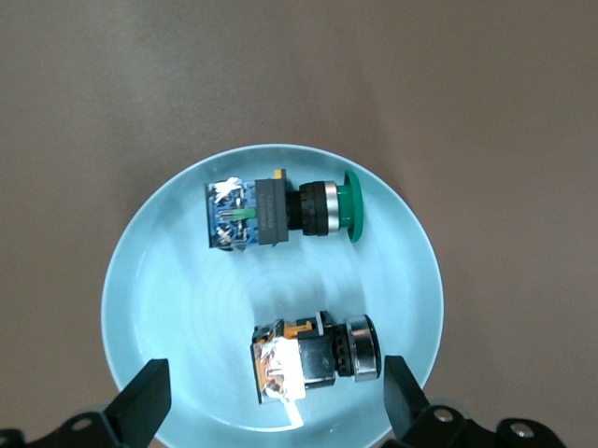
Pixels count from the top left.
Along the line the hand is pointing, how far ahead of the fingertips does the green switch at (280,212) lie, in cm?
~1.9 cm.
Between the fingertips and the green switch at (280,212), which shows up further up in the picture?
The green switch at (280,212).
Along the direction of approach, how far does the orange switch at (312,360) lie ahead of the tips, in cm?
~2.0 cm.
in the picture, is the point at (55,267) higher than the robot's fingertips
Yes.
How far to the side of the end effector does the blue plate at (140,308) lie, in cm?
8.0 cm to the left.
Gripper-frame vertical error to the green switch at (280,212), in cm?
6.8 cm up.
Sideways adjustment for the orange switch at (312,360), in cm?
1.6 cm to the right.
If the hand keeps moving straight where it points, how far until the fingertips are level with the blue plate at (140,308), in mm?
~38 mm.
